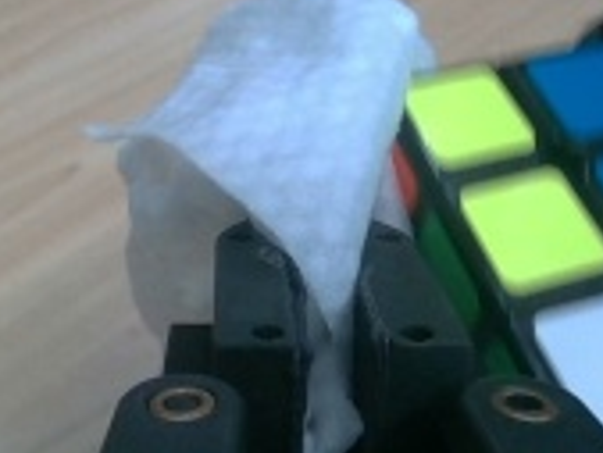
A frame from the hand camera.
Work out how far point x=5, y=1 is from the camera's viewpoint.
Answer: 10.9 inches
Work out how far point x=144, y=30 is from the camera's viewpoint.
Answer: 10.9 inches
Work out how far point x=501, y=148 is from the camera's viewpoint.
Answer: 4.0 inches
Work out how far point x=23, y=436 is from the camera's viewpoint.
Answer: 6.9 inches
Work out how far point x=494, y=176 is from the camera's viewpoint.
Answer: 3.9 inches
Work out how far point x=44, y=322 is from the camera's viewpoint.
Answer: 7.8 inches
